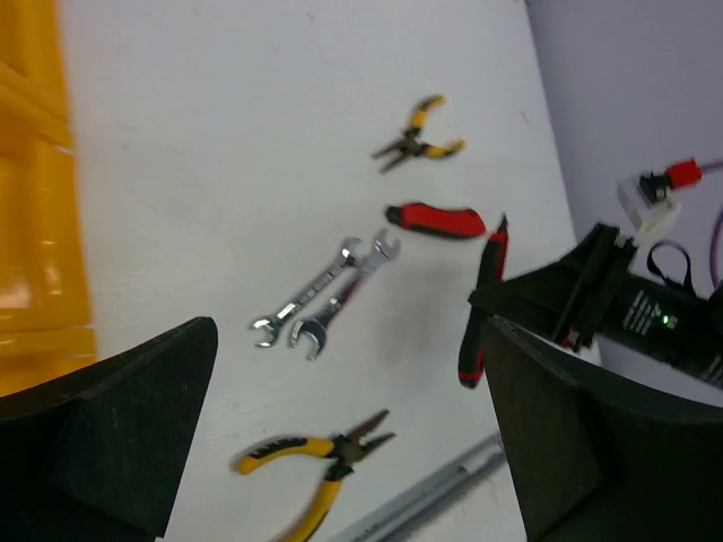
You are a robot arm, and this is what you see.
Question: Seen from the wrist camera, should the robot steer its gripper right or left to approach the red-handled pliers located at (476,314)?
Answer: right

Question: In the picture, is moving to the red-handled pliers located at (476,314) from the centre a move towards or away from the right edge?
Answer: towards

Question: Seen through the back of a slide of this image, which side holds the yellow tray located at (31,226), left or right?
Answer: right

